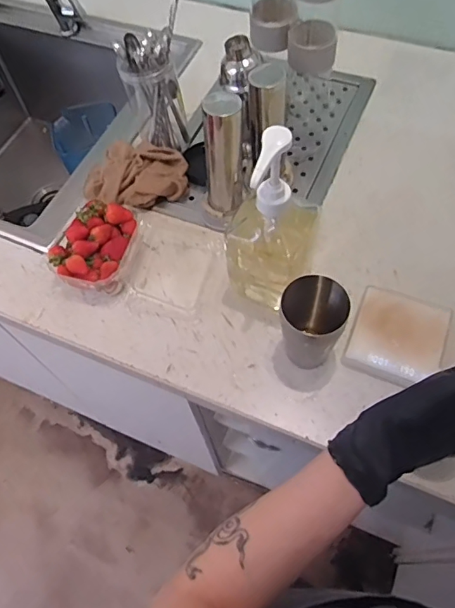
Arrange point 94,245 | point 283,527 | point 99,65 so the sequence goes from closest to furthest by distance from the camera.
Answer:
point 283,527, point 94,245, point 99,65

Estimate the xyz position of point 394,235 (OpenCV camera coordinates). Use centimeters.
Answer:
(25.6, -10.4, 73.3)

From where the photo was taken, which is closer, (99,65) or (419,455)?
(419,455)

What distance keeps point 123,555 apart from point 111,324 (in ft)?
2.625

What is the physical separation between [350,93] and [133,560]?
118.4 centimetres

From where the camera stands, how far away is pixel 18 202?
4.053 feet

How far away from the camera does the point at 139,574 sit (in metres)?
1.205

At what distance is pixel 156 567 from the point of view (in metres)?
1.212

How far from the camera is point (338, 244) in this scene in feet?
2.430

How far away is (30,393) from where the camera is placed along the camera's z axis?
1.414m

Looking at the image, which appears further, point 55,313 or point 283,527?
point 55,313

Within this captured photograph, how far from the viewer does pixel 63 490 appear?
4.285 ft

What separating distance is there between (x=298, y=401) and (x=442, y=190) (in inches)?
16.96

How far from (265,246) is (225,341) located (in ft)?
0.508

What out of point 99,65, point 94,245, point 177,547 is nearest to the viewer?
point 94,245

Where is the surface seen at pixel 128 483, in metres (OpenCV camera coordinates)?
(-0.269, 0.491, 1.306)

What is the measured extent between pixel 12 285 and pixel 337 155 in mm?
574

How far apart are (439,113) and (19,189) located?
1006mm

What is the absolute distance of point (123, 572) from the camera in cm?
120.9

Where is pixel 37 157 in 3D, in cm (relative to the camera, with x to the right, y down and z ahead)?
(-50.7, -39.0, 127.8)

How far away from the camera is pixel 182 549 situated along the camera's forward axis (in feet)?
4.042

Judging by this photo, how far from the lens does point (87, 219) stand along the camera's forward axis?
71.8 centimetres

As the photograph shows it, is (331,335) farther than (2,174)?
No
